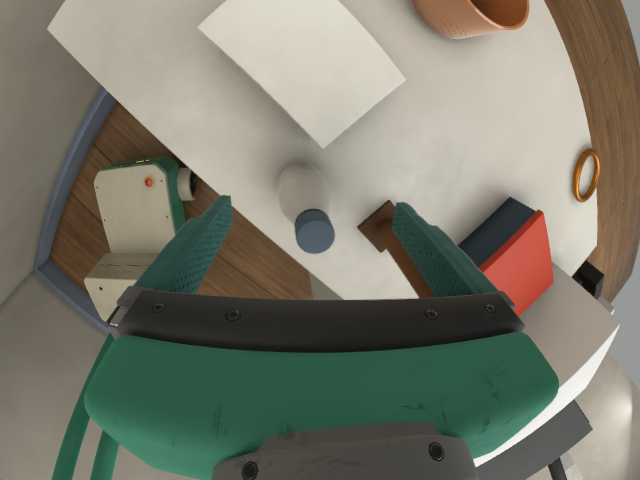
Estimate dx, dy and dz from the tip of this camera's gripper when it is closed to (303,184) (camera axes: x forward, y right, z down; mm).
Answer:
(9, -9, -23)

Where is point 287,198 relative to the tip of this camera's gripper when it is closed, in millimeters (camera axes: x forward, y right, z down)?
(9, -22, -12)

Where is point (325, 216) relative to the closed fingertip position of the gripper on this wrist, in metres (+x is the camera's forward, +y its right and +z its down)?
(-0.026, 0.008, 0.006)

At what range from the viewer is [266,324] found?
0.226ft

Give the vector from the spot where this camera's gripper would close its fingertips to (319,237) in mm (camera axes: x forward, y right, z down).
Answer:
(-31, 4, 20)

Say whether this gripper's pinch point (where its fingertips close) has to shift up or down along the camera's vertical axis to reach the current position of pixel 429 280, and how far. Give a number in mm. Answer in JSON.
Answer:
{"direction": "down", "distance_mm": 45}

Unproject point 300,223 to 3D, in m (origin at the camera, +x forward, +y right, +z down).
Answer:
(0.174, -0.013, -0.011)

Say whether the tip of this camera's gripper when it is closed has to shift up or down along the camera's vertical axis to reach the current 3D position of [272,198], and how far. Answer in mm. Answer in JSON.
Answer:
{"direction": "up", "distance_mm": 24}

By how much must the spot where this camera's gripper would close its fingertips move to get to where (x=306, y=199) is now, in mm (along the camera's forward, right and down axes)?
(-7, -6, -9)

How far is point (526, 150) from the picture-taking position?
30.4cm

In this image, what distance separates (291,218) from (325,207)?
28 millimetres

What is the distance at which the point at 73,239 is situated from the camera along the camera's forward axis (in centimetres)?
108.4

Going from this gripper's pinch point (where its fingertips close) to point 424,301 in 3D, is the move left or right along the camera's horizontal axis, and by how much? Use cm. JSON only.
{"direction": "right", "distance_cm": 3.8}

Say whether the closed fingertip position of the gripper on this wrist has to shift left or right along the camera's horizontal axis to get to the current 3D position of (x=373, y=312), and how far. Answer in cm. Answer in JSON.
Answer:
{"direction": "right", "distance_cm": 2.0}

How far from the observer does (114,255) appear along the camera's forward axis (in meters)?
0.923

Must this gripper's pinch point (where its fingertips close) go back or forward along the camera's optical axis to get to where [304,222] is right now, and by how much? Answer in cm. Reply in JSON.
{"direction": "back", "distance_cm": 3.6}

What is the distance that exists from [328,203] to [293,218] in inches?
1.32

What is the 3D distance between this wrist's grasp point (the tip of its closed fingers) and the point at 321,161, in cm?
9.7

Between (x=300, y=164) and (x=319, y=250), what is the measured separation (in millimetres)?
120

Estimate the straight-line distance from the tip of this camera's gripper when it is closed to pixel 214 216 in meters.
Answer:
0.078
